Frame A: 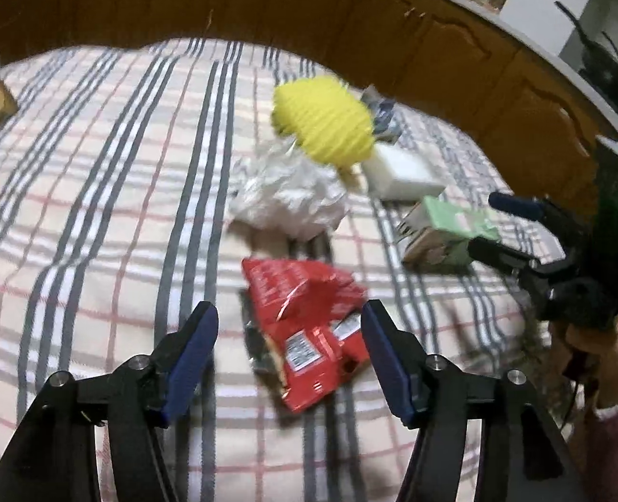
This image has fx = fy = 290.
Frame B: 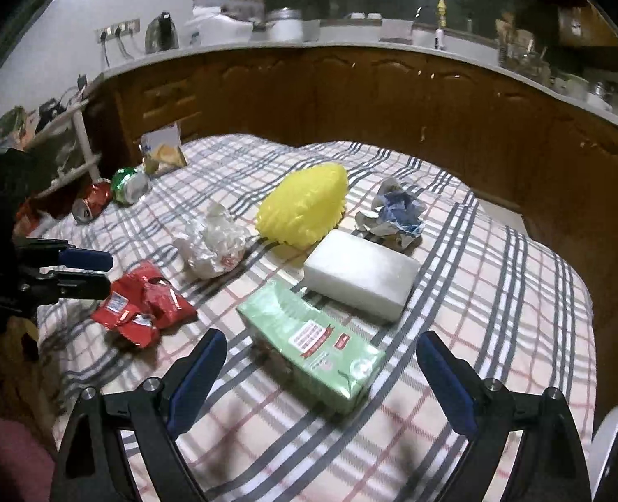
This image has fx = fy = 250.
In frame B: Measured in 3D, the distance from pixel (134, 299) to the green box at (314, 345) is 15.3 centimeters.
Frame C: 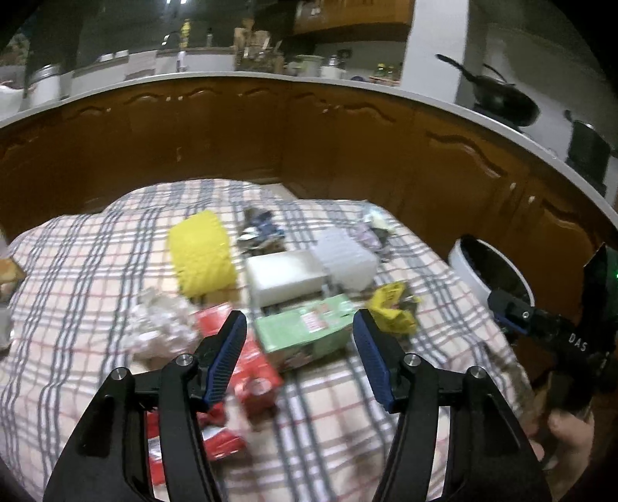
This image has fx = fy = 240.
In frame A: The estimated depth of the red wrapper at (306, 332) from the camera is 14.2 centimeters.
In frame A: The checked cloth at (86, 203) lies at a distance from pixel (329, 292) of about 16.9 centimeters.
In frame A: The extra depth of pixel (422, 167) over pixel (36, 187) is 12.1 centimeters.
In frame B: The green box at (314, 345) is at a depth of 12.5 centimeters.
